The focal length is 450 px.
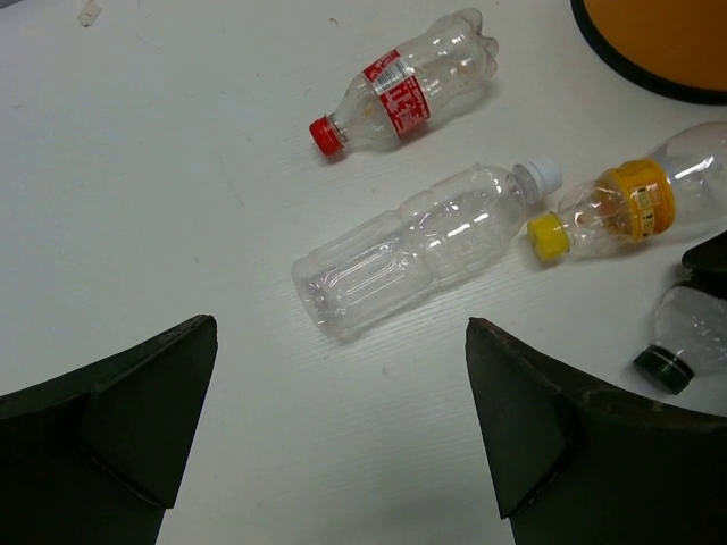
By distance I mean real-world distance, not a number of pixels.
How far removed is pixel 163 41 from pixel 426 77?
28.3 centimetres

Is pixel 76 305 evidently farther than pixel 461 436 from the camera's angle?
Yes

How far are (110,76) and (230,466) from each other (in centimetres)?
39.4

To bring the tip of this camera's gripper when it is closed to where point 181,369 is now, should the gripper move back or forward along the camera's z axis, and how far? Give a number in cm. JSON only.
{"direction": "back", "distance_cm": 2.9}

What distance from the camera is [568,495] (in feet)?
0.25

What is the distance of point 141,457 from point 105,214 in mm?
381

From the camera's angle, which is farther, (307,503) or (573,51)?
(573,51)

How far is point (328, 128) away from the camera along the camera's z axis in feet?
1.19

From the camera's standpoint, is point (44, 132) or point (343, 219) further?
point (44, 132)

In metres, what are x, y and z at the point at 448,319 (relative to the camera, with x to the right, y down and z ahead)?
(0.073, 0.034, 0.352)

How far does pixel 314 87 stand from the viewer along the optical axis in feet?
1.34

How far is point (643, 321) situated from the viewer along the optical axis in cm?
33.1

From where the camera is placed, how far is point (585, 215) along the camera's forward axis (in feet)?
1.09

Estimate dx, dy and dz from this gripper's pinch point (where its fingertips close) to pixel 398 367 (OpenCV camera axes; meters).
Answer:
(0.039, 0.054, 0.201)

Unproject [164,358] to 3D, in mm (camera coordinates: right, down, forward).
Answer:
(-47, 20, 110)

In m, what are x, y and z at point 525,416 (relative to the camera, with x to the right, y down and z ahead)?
(0.037, 0.030, 0.097)

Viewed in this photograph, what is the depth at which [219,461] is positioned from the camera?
1.169 feet

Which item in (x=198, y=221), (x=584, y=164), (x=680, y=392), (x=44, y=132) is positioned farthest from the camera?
(x=44, y=132)

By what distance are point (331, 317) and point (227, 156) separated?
17.9cm

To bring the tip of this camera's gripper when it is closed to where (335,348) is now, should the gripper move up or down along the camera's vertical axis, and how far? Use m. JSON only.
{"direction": "down", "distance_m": 0.041}

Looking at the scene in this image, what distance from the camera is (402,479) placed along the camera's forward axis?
1.097ft

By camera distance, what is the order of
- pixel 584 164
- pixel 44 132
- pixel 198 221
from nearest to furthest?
1. pixel 584 164
2. pixel 198 221
3. pixel 44 132

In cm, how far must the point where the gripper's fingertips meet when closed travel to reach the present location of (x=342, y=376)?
21.5

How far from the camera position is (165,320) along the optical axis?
38.6cm

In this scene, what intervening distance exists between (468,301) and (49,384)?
0.30 metres

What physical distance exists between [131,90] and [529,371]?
1.569ft

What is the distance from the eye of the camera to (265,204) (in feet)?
1.29
